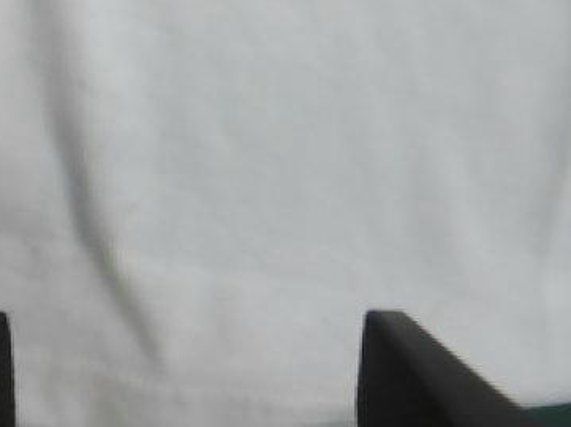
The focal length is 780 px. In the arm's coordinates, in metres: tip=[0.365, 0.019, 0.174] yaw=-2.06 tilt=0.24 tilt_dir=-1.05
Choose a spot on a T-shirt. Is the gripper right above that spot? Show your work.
T-shirt: at (318, 105)
Spot straight below the gripper: (146, 230)
Gap right in the image ≈ 0.047 m
Gap up in the image ≈ 0.031 m
Image right, in the arm's axes = (cos(yaw), sin(yaw)) = (cos(-2.06), sin(-2.06)) = (-0.470, -0.883)
Image up, in the arm's axes = (-sin(yaw), cos(yaw)) = (0.883, -0.470)
Move = gap right × image right + gap up × image up = 0.047 × (-0.470, -0.883) + 0.031 × (0.883, -0.470) = (0.005, -0.056) m
Goal = tip + move = (0.365, 0.019) + (0.005, -0.056) = (0.370, -0.037) m
Length of the move = √(0.005² + (-0.056)²) = 0.056 m
Lined up (within 0.02 m)? 0.056 ≥ 0.02, so no
